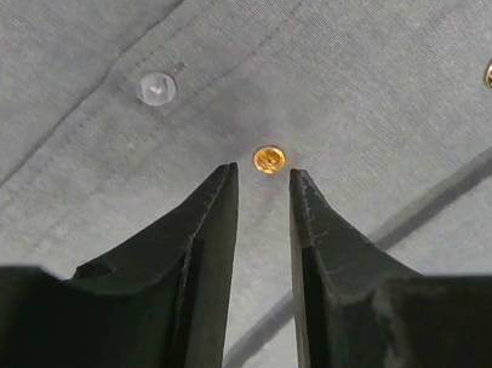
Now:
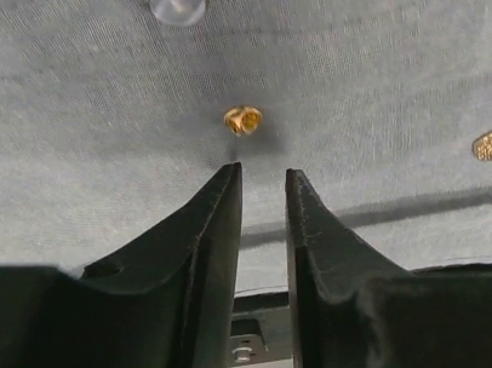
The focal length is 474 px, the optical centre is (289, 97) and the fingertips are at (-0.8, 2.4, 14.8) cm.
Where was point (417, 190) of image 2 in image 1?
[475, 149]
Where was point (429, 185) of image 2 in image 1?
[482, 140]
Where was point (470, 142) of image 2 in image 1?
[479, 82]
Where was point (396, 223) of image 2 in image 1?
[476, 190]
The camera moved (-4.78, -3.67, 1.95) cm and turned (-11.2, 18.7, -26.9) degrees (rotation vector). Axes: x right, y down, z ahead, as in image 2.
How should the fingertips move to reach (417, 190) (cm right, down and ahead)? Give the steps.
In image 1: (475, 149)
Lens distortion: small
Without the rotation = (475, 149) rotated by (11.2, -18.7, 26.9) degrees = (296, 97)
Parallax in x = 296 − 417 = -121 px
Pixels from centre = 296 − 289 = 7 px
Depth = (focal length × move right − pixels from centre × move ahead) ÷ parallax = (474 × (-4.78) − 7 × 1.95) ÷ (-121) = (-2265.72 − 13.65) ÷ (-121) = -2279.37 ÷ (-121) = 18.8 cm
Right of the camera = (x − centre x) × depth ÷ focal length = (417 − 289) × 18.8 ÷ 474 = 5.1 cm
Down from the camera = (y − centre y) × depth ÷ focal length = (190 − 97) × 18.8 ÷ 474 = 3.7 cm
Offset = (right, down, depth) − fingertips = (5.1, 3.7, 18.8) − (-0.8, 2.4, 14.8) = (5.9, 1.3, 4.0) cm
Between the fingers? no
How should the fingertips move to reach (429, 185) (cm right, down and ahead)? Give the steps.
In image 1: (482, 140)
Lens distortion: small
Without the rotation = (482, 140) rotated by (11.2, -18.7, 26.9) degrees = (305, 92)
Parallax in x = 305 − 429 = -124 px
Pixels from centre = 305 − 289 = 16 px
Depth = (focal length × move right − pixels from centre × move ahead) ÷ parallax = (474 × (-4.78) − 16 × 1.95) ÷ (-124) = (-2265.72 − 31.2) ÷ (-124) = -2296.92 ÷ (-124) = 18.5 cm
Right of the camera = (x − centre x) × depth ÷ focal length = (429 − 289) × 18.5 ÷ 474 = 5.5 cm
Down from the camera = (y − centre y) × depth ÷ focal length = (185 − 97) × 18.5 ÷ 474 = 3.4 cm
Offset = (right, down, depth) − fingertips = (5.5, 3.4, 18.5) − (-0.8, 2.4, 14.8) = (6.3, 1.0, 3.7) cm
Between the fingers? no
